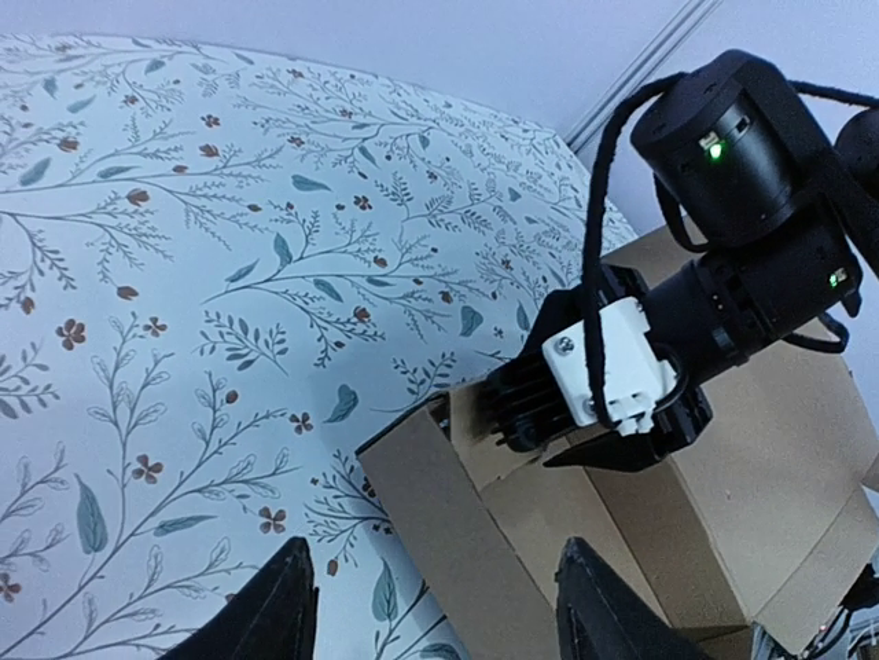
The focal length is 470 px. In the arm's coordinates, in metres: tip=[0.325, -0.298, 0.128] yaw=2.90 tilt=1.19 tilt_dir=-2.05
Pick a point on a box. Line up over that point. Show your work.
Box: at (751, 528)
Spot straight below the gripper: (288, 597)
Gap right in the picture ≈ 0.303 m
Gap up in the picture ≈ 0.038 m
Picture right, in the arm's axes = (cos(yaw), sin(yaw)) = (cos(2.90), sin(2.90)) = (-0.971, 0.239)
Picture up, in the arm's axes = (-sin(yaw), cos(yaw)) = (-0.239, -0.971)
Move = gap right × picture right + gap up × picture up = 0.303 × (-0.971, 0.239) + 0.038 × (-0.239, -0.971) = (-0.303, 0.036) m
Goal = tip + move = (0.325, -0.298) + (-0.303, 0.036) = (0.022, -0.262) m
Distance to move = √((-0.303)² + 0.036²) = 0.305 m
Lined up before moving (within 0.02 m)? 0.305 ≥ 0.02, so no
